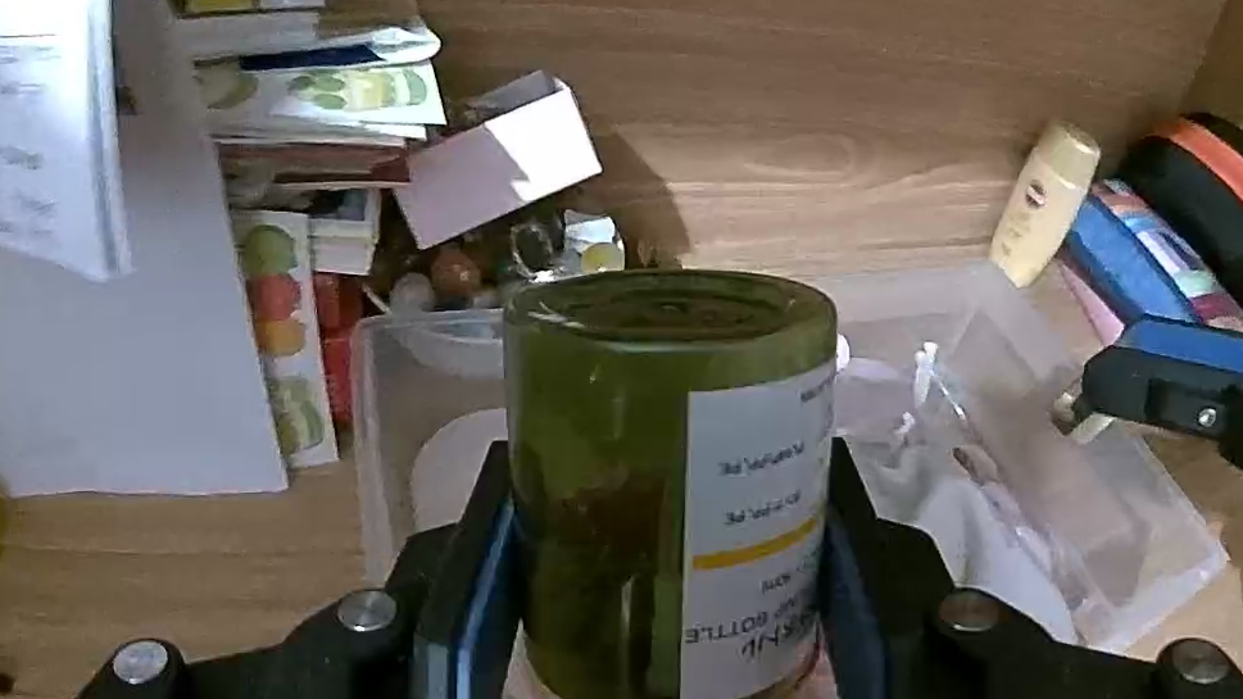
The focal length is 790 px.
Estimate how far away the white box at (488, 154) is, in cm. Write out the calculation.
Real span ≈ 3.5 cm
Opposite edges: (474, 123), (514, 213)
Span in pixels = √((514 - 474)² + (213 - 123)²) = 98 px
Depth = focal length × real span / span in pixels = 790 × 3.5 / 98 = 28.2 cm
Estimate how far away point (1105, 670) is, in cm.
6.9
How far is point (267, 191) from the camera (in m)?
0.214
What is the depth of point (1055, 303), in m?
0.450
